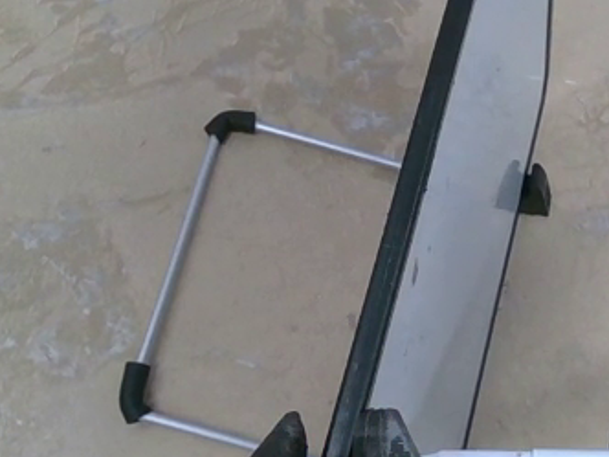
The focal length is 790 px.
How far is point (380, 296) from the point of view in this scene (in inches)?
5.98

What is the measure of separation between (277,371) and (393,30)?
195 millimetres

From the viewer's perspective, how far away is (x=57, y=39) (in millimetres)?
410

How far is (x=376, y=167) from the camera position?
0.401 m

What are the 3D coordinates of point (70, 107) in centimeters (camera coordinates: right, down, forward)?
(-11.1, -5.7, 39.7)

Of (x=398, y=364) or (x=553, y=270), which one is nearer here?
(x=398, y=364)

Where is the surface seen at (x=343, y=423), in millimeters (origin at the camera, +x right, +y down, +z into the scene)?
(7, 35, 139)

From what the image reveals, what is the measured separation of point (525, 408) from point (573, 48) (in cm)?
20.7

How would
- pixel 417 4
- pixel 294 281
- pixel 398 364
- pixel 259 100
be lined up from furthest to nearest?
1. pixel 417 4
2. pixel 259 100
3. pixel 294 281
4. pixel 398 364

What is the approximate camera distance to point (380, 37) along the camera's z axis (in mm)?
428

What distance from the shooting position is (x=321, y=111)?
0.409m

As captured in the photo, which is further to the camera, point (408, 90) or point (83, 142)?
point (408, 90)

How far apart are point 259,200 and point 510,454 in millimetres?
235

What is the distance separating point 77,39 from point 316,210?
146 millimetres

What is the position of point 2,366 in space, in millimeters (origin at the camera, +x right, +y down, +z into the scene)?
(-129, 60, 351)

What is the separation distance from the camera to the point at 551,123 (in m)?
0.419

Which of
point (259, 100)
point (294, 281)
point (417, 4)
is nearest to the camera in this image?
point (294, 281)

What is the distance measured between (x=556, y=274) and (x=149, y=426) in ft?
0.689

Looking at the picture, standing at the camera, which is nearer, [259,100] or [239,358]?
[239,358]

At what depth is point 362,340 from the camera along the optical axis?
0.149m

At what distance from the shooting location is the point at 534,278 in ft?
1.271

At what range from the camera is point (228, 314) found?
367 mm

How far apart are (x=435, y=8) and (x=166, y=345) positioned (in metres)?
0.233
